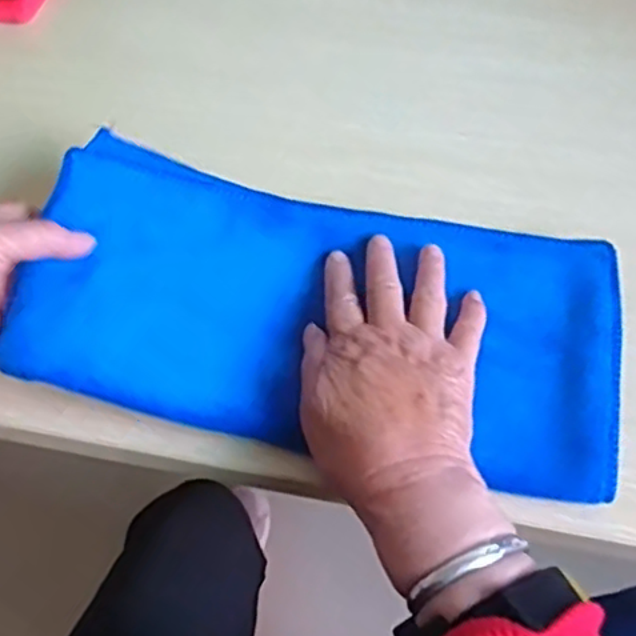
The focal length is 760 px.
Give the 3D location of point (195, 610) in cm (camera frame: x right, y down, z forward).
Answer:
(-9.3, 22.0, 57.7)

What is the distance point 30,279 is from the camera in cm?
41.4

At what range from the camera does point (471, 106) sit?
0.57 metres

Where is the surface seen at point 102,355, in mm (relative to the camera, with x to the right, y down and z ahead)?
(-116, 20, 410)

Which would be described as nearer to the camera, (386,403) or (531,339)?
(386,403)

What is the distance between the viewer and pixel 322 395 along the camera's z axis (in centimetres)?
38.6

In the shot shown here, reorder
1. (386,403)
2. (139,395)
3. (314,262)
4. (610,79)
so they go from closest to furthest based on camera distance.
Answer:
1. (386,403)
2. (139,395)
3. (314,262)
4. (610,79)

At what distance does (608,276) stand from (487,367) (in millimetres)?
99

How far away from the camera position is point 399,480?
343 millimetres

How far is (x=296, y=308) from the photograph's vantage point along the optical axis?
0.45m

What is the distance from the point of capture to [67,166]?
46.0cm

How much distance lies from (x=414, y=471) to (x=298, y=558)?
2.824ft

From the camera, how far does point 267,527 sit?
3.866ft

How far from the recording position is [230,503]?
0.71 metres

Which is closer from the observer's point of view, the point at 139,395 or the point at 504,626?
the point at 504,626

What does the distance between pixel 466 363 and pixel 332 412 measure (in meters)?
0.08

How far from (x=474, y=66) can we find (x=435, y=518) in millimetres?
394

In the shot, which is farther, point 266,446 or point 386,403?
point 266,446

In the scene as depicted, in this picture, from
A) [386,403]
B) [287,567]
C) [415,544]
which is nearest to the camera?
[415,544]

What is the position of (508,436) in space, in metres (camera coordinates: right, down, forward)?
(0.099, 0.062, 0.398)

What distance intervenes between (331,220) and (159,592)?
325 millimetres

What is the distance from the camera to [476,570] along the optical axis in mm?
309

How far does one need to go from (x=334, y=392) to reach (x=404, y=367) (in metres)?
0.04
